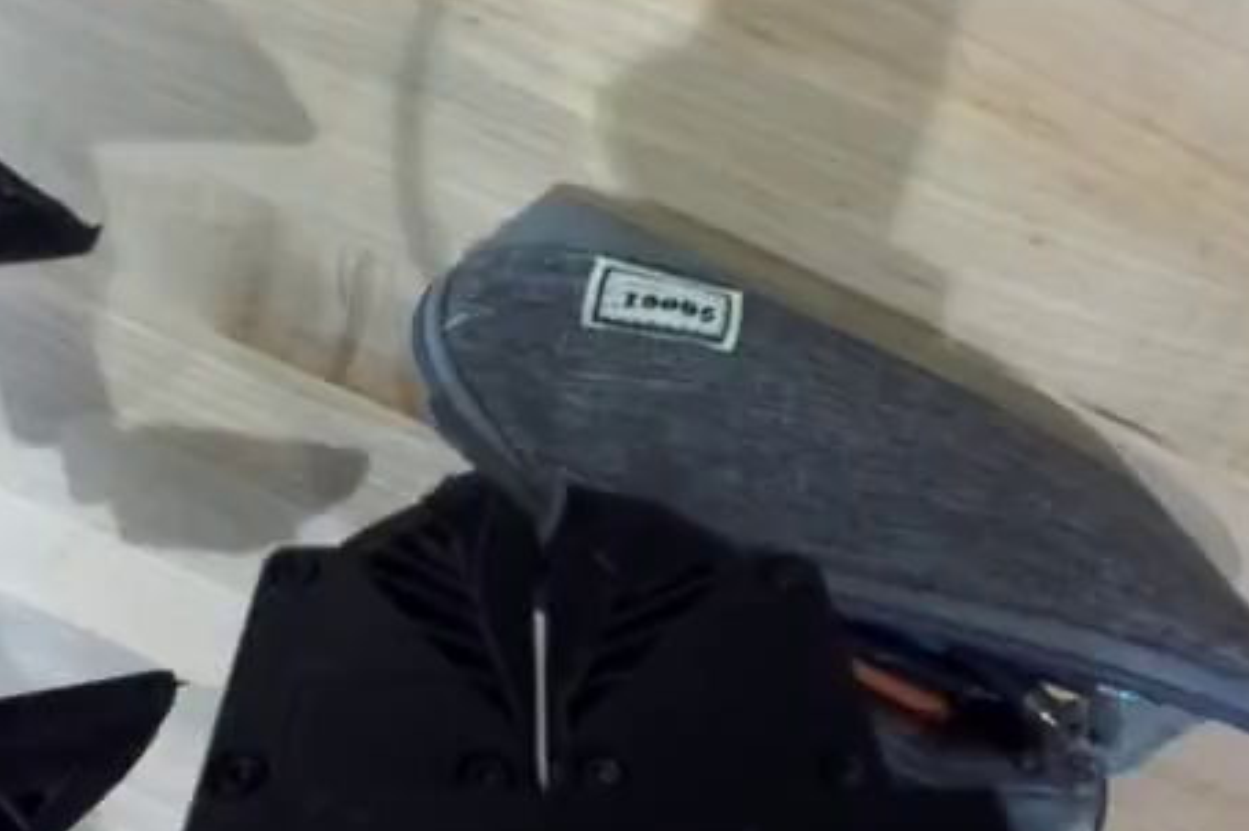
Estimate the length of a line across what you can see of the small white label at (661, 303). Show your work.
Actual size ≈ 3.7 cm
Opposite edges: (588, 290), (742, 318)
Size in the image = √((742 - 588)² + (318 - 290)²) = 157 px
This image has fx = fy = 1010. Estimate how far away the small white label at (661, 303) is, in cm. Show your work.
Depth = focal length · actual size / size in the image = 1010 · 3.7 / 157 = 23.8 cm
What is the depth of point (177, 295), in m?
0.312
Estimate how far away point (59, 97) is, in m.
0.293
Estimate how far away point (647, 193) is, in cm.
27.5
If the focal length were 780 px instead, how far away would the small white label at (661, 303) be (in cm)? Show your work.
Depth = focal length · actual size / size in the image = 780 · 3.7 / 157 = 18.4 cm
